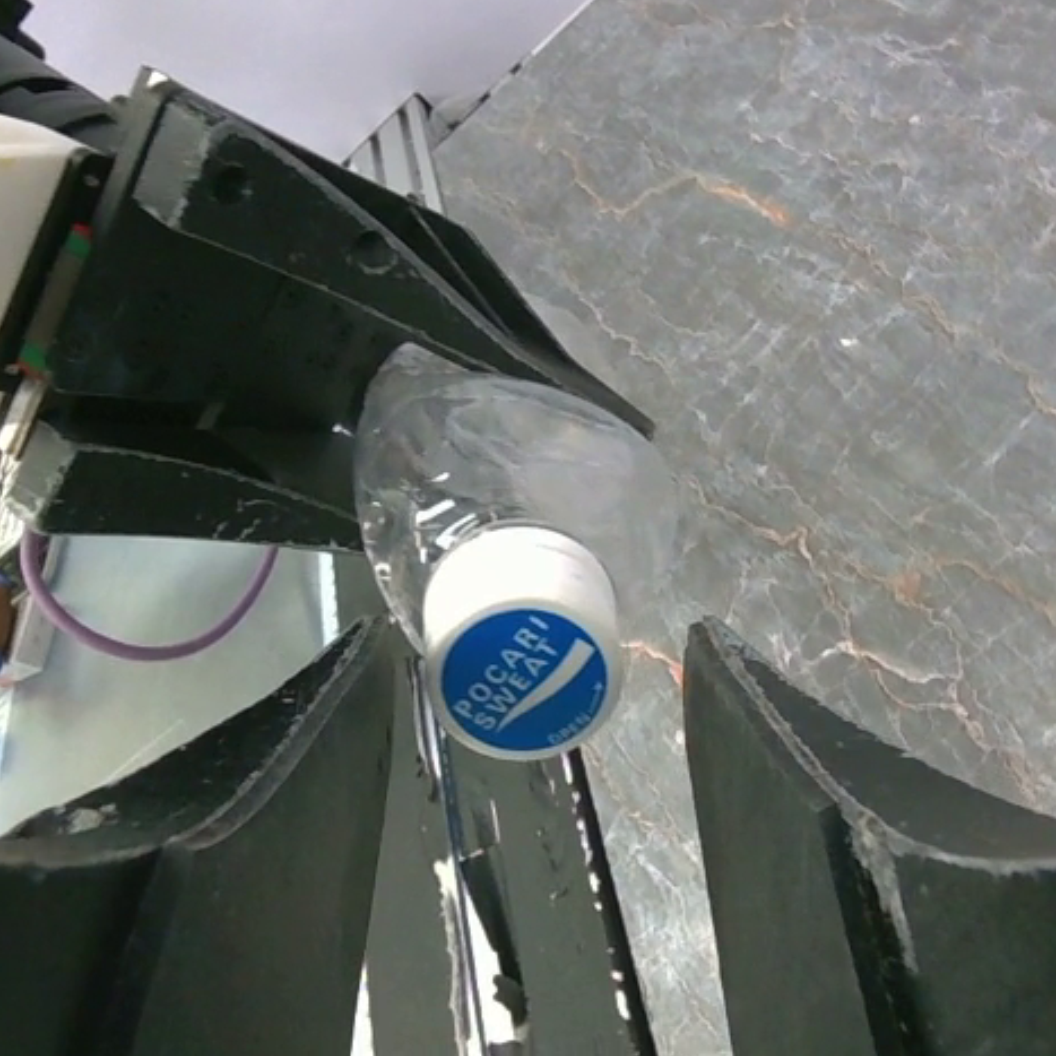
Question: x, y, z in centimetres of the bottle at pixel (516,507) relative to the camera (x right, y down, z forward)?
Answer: (-0.5, -0.3, 16.5)

